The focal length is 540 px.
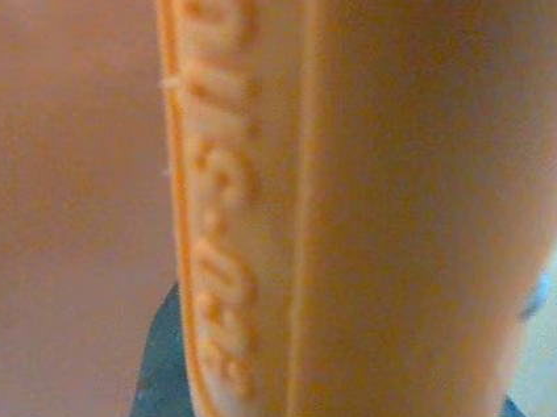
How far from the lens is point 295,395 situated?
0.06 metres

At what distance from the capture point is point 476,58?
4.5 cm

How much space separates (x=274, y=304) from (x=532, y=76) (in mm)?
33

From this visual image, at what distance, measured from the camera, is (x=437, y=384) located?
0.196 ft

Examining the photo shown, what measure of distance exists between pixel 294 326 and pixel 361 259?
1.1 centimetres

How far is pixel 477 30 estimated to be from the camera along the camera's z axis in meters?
0.04

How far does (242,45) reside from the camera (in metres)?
0.05

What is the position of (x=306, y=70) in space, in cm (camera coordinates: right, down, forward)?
(0.2, -1.2, 4.7)

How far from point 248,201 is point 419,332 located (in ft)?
0.07

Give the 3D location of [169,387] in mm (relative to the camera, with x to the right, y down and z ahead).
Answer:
(-15, 25, 77)

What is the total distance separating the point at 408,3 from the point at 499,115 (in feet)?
0.04

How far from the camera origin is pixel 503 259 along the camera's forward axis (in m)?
0.05

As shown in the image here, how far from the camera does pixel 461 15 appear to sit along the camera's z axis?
0.04 meters

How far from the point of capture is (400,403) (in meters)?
0.06

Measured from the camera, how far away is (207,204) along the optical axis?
5.8 centimetres

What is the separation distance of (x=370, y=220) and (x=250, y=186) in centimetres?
1.2

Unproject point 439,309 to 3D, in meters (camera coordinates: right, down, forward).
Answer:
(0.016, 0.010, 0.056)
